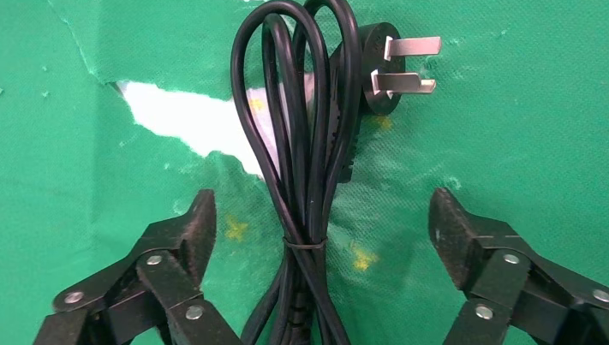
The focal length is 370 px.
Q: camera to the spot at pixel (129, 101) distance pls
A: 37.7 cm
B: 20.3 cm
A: B
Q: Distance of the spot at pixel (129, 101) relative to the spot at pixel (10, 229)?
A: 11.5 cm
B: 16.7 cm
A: A
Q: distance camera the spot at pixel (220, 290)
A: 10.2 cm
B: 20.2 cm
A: B
